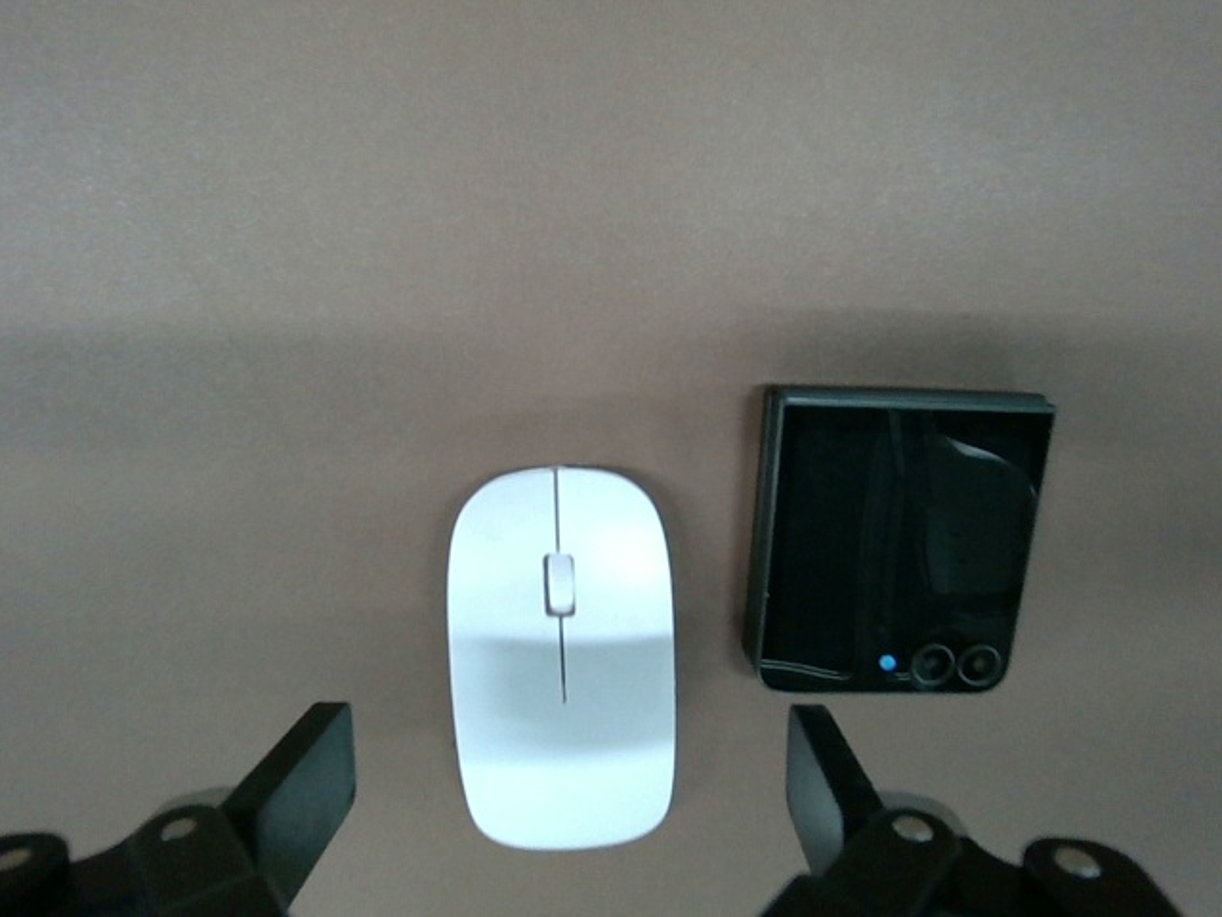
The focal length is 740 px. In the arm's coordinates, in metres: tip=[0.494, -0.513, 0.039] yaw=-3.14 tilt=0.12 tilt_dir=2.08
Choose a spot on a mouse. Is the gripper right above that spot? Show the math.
Mouse: pixel (558, 574)
Spot straight below the gripper: (570, 698)
Offset right in the image ≈ -0.003 m
Offset up in the image ≈ 0.032 m
Image right, in the arm's axes = (cos(yaw), sin(yaw)) = (cos(-3.14), sin(-3.14)) = (-1.000, -0.002)
Image up, in the arm's axes = (-sin(yaw), cos(yaw)) = (0.002, -1.000)
Move = offset right × image right + offset up × image up = -0.003 × (-1.000, -0.002) + 0.032 × (0.002, -1.000) = (0.003, -0.032) m
Goal = tip + move = (0.494, -0.513) + (0.003, -0.032) = (0.497, -0.545) m
Distance to move = √(0.003² + (-0.032)²) = 0.032 m
Lined up (within 0.02 m)? 0.032 ≥ 0.02, so no
